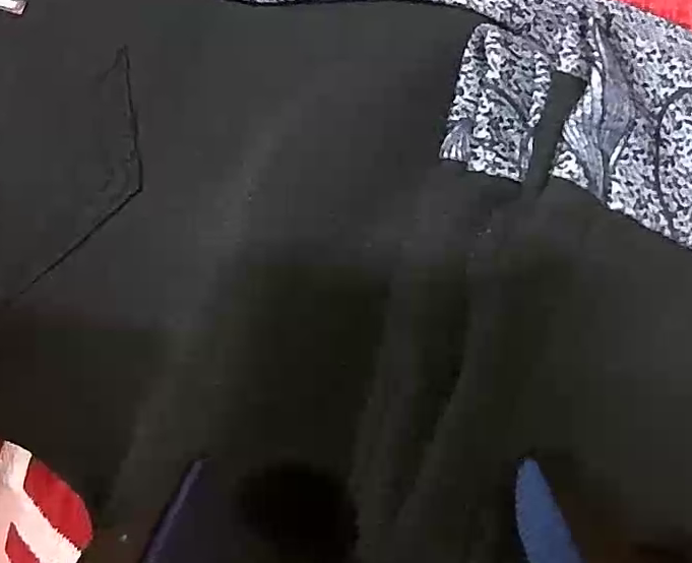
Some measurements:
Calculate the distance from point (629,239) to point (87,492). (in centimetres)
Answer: approx 17 centimetres
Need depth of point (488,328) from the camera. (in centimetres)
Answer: Roughly 16 centimetres from the viewpoint.
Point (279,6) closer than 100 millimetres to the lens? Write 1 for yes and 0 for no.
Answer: 0
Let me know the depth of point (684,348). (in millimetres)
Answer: About 142 millimetres.
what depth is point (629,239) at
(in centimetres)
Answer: It's roughly 15 centimetres from the lens.
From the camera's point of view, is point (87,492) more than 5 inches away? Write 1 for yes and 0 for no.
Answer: 1
